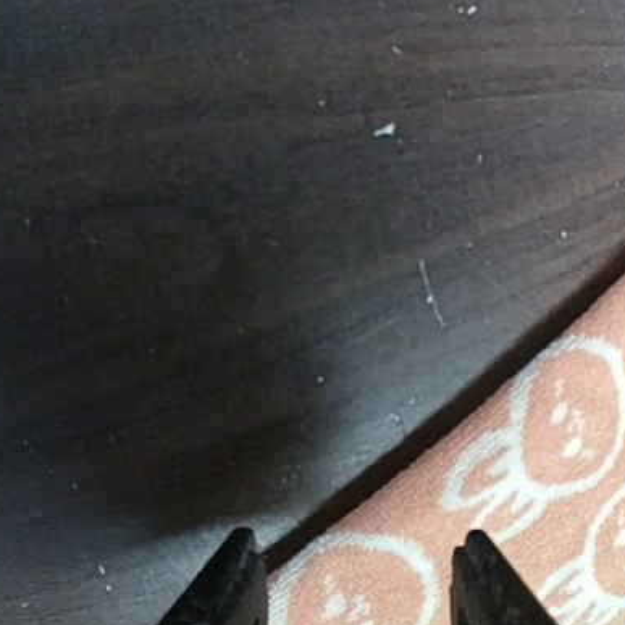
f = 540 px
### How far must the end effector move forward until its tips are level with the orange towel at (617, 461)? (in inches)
Still 1.9 in.

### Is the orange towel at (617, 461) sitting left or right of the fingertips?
That's right.

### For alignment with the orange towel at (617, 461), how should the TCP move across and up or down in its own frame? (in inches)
Move 3.1 in to the right and 1.0 in down.

